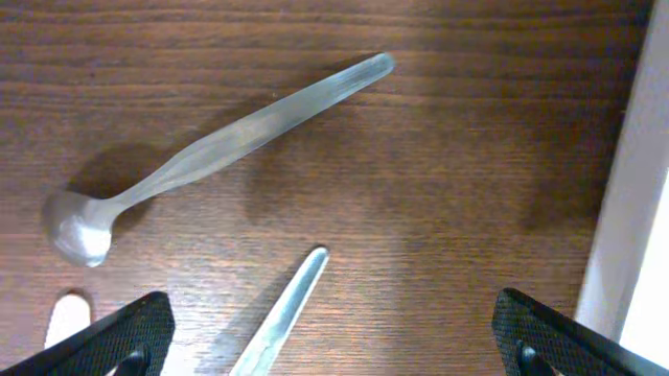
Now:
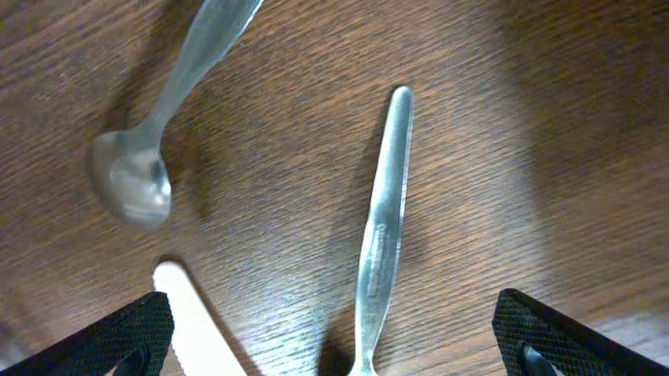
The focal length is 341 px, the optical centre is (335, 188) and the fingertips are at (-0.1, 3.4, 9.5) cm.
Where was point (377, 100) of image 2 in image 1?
[300, 248]
